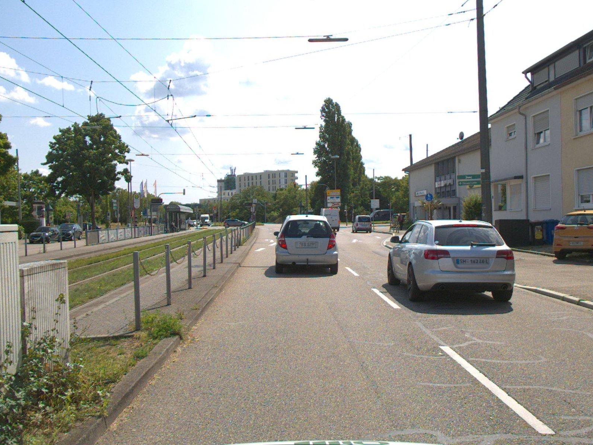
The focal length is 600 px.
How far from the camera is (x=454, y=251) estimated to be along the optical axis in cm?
992

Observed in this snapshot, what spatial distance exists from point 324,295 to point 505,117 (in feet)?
81.0

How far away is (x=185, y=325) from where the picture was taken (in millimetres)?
7635

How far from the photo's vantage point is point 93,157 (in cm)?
6790

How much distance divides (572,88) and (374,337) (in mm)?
21926

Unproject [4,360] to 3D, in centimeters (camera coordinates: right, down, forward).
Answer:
(-188, 85, 391)

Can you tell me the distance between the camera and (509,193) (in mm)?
32631

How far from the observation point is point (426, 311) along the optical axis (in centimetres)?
987

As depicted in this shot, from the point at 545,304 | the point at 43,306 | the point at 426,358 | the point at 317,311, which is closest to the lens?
the point at 43,306

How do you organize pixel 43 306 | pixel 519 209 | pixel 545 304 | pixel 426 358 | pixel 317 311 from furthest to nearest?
pixel 519 209 > pixel 545 304 > pixel 317 311 > pixel 426 358 > pixel 43 306

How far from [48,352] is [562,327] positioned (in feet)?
22.7

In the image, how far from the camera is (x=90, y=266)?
2068cm

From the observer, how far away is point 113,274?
17.6 m

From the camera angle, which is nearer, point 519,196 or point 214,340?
point 214,340

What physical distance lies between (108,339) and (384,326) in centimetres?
373

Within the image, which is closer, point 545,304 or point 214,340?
point 214,340

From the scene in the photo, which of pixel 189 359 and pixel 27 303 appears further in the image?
pixel 189 359

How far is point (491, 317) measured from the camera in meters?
9.28

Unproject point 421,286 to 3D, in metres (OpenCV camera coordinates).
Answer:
(2.16, 1.05, 10.27)

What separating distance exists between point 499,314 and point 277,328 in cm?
369

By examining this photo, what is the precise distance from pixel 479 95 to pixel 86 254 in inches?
744

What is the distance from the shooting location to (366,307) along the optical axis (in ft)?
33.2

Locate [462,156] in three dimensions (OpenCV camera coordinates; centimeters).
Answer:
(1483, -560, 5321)
